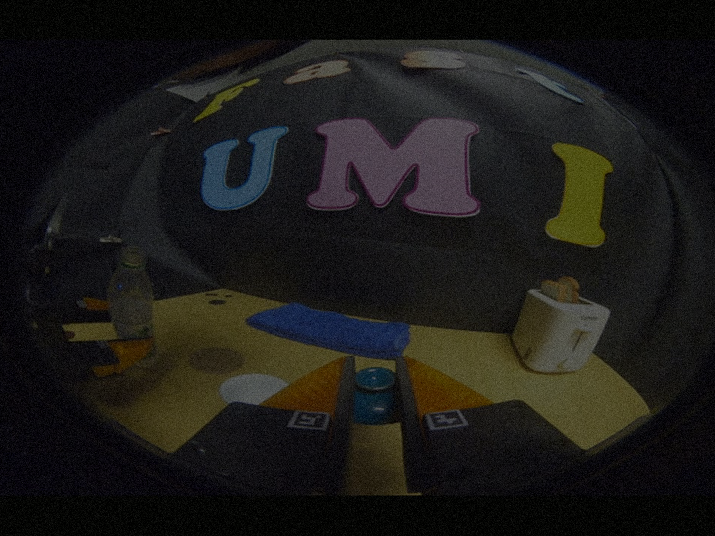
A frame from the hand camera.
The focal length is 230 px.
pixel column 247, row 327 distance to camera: 45.1 cm
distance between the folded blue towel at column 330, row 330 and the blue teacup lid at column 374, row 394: 35.0 cm
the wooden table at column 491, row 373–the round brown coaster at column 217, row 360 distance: 47.3 cm
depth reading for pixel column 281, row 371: 30.5 cm
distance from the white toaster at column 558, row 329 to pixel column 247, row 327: 62.1 cm
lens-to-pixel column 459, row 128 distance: 36.0 cm
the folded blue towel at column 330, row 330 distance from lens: 44.6 cm
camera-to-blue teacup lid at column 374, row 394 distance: 10.8 cm
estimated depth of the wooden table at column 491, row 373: 29.0 cm
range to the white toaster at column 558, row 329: 23.3 cm
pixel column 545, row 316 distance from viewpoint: 26.6 cm
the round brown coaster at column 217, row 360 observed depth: 29.3 cm
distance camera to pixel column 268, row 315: 49.2 cm
